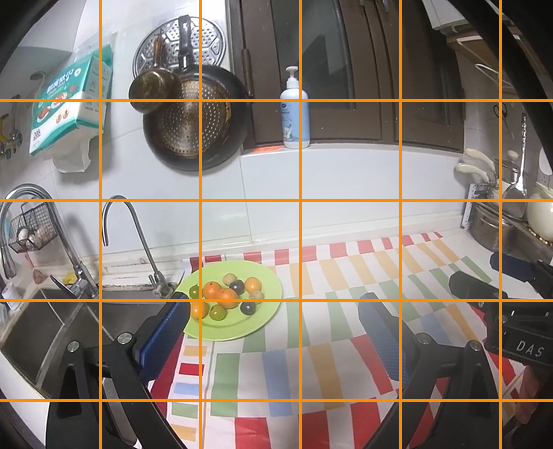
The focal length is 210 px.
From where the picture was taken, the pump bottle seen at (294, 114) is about 385 mm away.
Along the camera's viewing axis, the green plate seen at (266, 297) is 381 mm out.
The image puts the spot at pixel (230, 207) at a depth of 462 mm.
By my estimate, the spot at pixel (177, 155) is 360 mm from the camera.
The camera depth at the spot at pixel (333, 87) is 421 mm.
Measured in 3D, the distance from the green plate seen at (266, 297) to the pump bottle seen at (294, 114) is 367 mm.
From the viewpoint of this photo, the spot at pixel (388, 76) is 389 mm away.
